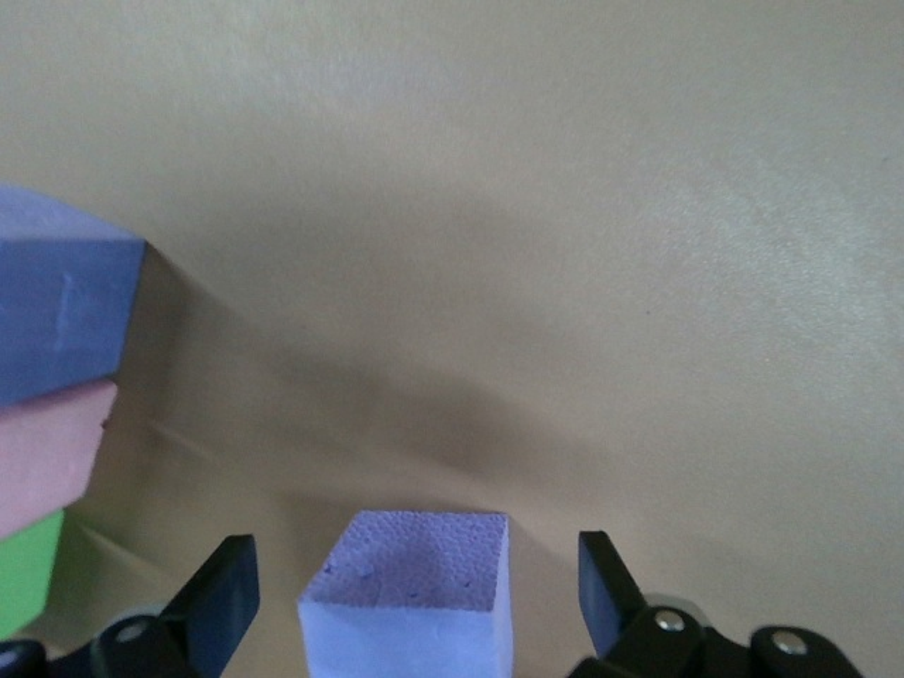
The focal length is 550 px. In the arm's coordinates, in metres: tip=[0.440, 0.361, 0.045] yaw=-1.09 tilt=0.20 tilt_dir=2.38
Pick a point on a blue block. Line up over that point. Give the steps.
Blue block: at (71, 267)
Spot straight below the gripper: (449, 473)
Offset right in the picture ≈ -0.126 m
Offset up in the picture ≈ 0.081 m
Picture right, in the arm's axes = (cos(yaw), sin(yaw)) = (cos(-1.09), sin(-1.09)) = (0.462, -0.887)
Picture up, in the arm's axes = (-sin(yaw), cos(yaw)) = (0.887, 0.462)
Move = offset right · picture right + offset up · picture up = -0.126 · (0.462, -0.887) + 0.081 · (0.887, 0.462) = (0.014, 0.149) m
Target = tip + move = (0.440, 0.361) + (0.014, 0.149) = (0.454, 0.510) m
Length of the move = √(0.014² + 0.149²) = 0.150 m
Lined up already (within 0.02 m)? 0.150 ≥ 0.02, so no
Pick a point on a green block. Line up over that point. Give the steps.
Green block: at (26, 551)
Spot straight below the gripper: (449, 473)
Offset right in the picture ≈ -0.187 m
Offset up in the picture ≈ -0.042 m
Picture right, in the arm's axes = (cos(yaw), sin(yaw)) = (cos(-1.09), sin(-1.09)) = (0.462, -0.887)
Picture up, in the arm's axes = (-sin(yaw), cos(yaw)) = (0.887, 0.462)
Move = offset right · picture right + offset up · picture up = -0.187 · (0.462, -0.887) + (-0.042) · (0.887, 0.462) = (-0.124, 0.146) m
Target = tip + move = (0.440, 0.361) + (-0.124, 0.146) = (0.316, 0.507) m
Length of the move = √((-0.124)² + 0.146²) = 0.192 m
Lined up already (within 0.02 m)? 0.192 ≥ 0.02, so no
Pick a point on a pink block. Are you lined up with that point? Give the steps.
Pink block: at (51, 434)
Spot straight below the gripper: (449, 473)
Offset right in the picture ≈ -0.153 m
Offset up in the picture ≈ 0.016 m
Picture right, in the arm's axes = (cos(yaw), sin(yaw)) = (cos(-1.09), sin(-1.09)) = (0.462, -0.887)
Picture up, in the arm's axes = (-sin(yaw), cos(yaw)) = (0.887, 0.462)
Move = offset right · picture right + offset up · picture up = -0.153 · (0.462, -0.887) + 0.016 · (0.887, 0.462) = (-0.056, 0.143) m
Target = tip + move = (0.440, 0.361) + (-0.056, 0.143) = (0.384, 0.504) m
Length of the move = √((-0.056)² + 0.143²) = 0.154 m
Lined up (within 0.02 m)? 0.154 ≥ 0.02, so no
